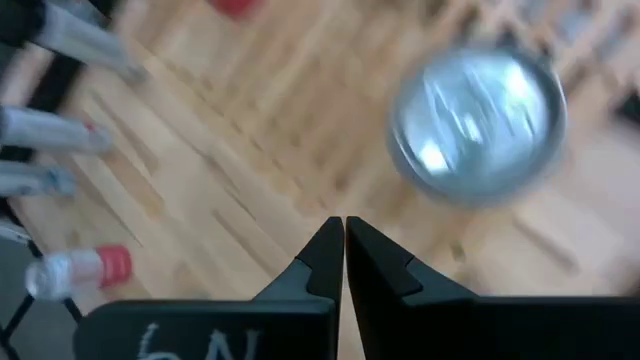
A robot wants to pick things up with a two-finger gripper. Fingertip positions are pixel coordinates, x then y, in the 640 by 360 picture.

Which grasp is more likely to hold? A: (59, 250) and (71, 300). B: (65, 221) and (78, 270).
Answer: A

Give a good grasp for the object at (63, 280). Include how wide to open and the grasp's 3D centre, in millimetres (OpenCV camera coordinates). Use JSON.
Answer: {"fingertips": [[61, 245], [67, 304]], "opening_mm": 84, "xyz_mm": [-363, 140, 460]}

